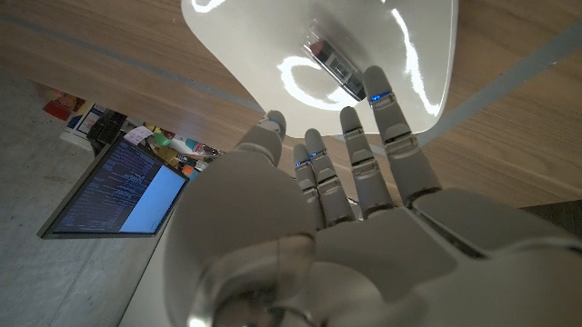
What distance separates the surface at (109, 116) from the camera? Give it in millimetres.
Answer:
736mm
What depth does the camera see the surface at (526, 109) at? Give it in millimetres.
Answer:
181mm
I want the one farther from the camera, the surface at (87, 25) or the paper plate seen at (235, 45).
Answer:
the surface at (87, 25)
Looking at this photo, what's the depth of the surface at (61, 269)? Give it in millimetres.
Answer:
1168mm
